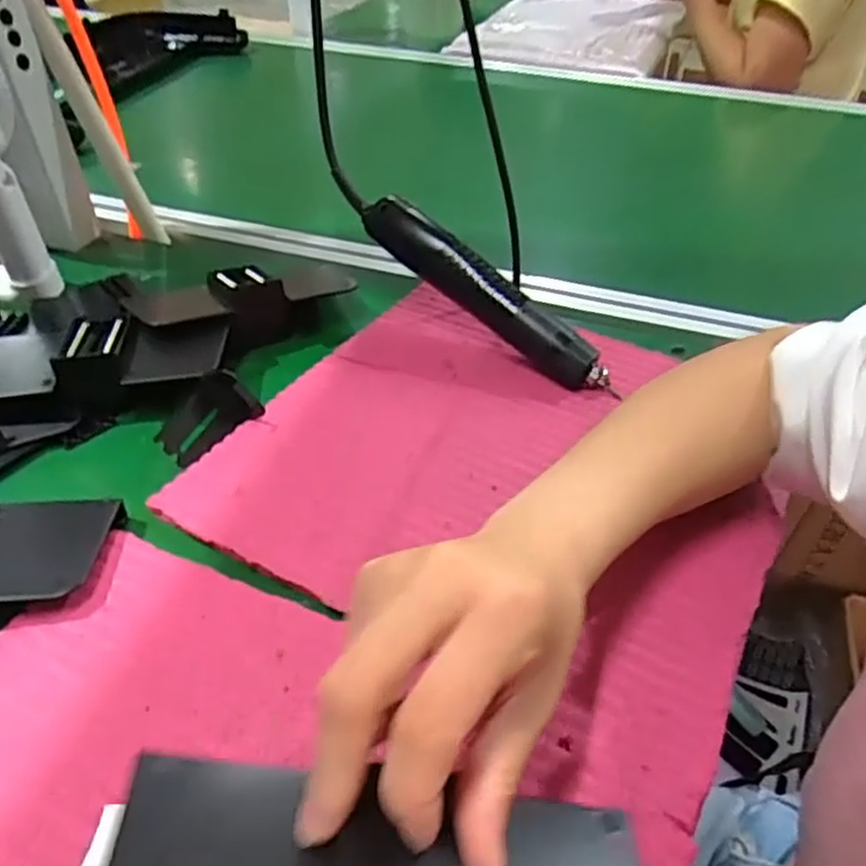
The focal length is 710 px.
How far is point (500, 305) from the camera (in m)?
0.49
